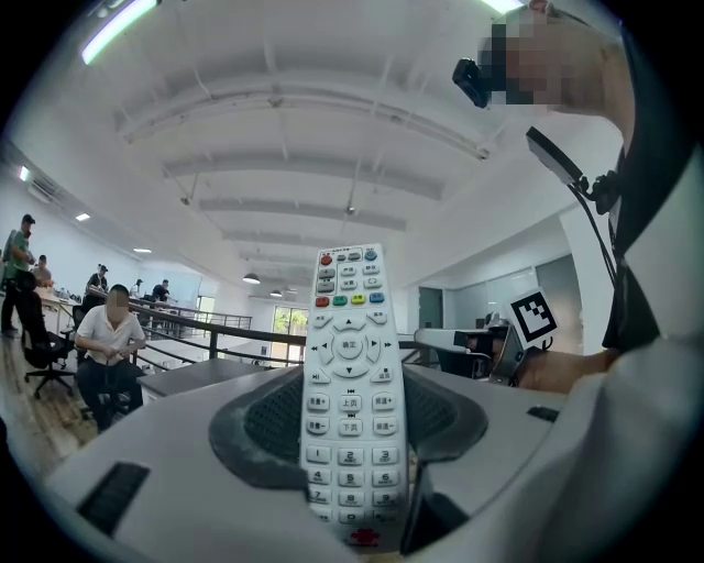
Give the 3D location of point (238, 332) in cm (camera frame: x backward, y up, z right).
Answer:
(-134.7, -45.1, -106.1)

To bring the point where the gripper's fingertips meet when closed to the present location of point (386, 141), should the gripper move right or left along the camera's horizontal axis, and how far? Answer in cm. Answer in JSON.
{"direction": "right", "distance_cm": 54.5}

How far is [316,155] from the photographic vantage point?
100.59 inches

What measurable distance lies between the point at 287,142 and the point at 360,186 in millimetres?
1700

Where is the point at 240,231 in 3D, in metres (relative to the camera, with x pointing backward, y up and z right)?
(-5.346, 1.960, -4.127)

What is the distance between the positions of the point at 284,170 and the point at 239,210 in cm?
232.3

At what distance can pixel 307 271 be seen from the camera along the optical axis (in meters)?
8.107

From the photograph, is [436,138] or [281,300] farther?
[281,300]

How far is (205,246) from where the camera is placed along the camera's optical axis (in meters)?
4.468

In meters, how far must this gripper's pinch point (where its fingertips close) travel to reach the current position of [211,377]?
1.376

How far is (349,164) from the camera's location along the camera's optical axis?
273.6 cm

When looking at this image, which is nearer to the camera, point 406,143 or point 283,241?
point 406,143

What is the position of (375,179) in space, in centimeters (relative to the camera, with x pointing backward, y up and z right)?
(-288.5, 201.7, 45.4)

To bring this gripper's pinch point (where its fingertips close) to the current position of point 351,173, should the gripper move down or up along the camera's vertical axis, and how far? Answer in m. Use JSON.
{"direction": "up", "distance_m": 2.159}

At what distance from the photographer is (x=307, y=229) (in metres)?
5.229

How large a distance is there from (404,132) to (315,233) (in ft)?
13.521

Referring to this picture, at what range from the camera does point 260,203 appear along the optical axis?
4013mm

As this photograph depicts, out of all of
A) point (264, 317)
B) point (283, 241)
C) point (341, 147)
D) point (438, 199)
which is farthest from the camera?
point (264, 317)

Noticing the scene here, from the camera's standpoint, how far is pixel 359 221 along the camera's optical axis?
4433 millimetres

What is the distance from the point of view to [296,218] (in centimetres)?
464.9

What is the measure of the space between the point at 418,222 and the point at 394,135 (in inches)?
102.49

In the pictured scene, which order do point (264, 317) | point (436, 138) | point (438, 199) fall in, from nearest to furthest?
point (436, 138), point (438, 199), point (264, 317)

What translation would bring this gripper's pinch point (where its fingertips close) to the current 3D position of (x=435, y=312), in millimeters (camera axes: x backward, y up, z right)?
(-5025, -891, 2731)

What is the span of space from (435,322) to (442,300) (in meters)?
0.791

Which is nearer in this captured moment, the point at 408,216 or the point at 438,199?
the point at 438,199

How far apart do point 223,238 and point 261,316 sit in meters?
4.189

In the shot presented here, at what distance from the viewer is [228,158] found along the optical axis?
93.96 inches
